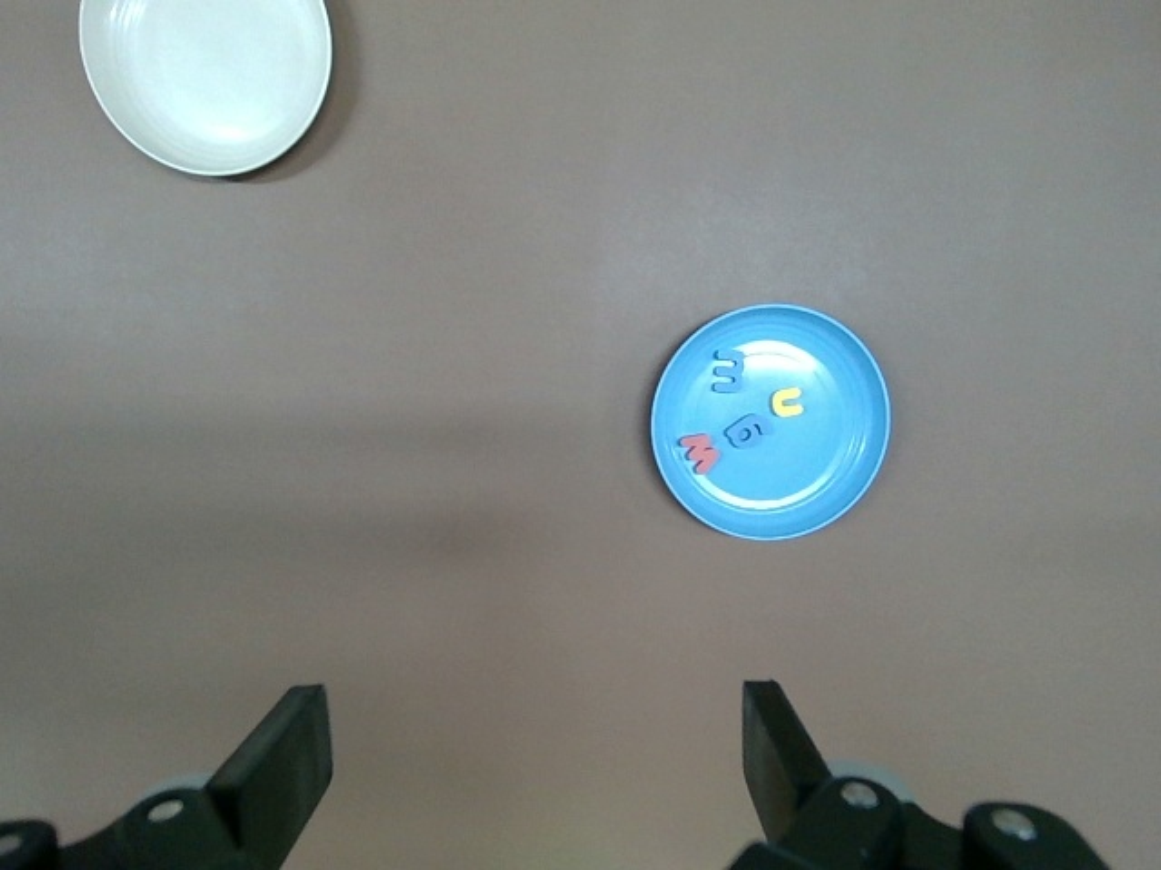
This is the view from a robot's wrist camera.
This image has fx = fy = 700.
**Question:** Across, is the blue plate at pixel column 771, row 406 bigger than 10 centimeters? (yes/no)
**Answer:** Yes

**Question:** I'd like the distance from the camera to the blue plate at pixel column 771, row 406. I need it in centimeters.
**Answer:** 59.8 centimeters

